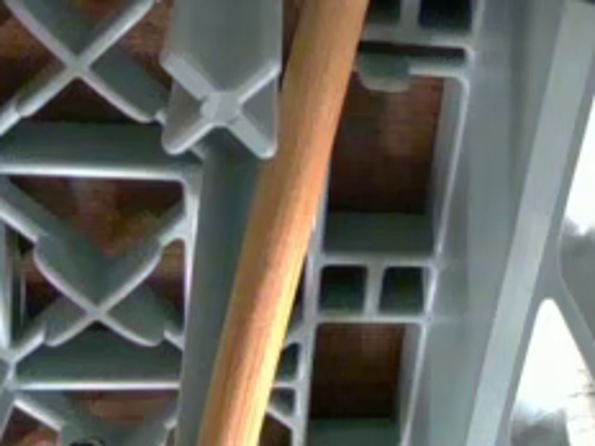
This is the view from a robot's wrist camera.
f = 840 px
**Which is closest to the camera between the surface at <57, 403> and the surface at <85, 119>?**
the surface at <85, 119>

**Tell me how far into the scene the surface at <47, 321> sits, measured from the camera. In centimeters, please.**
18.8 centimetres

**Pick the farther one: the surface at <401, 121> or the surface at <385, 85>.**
the surface at <401, 121>

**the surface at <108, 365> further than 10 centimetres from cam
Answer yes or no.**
yes

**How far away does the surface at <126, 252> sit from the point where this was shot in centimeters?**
17.8 centimetres

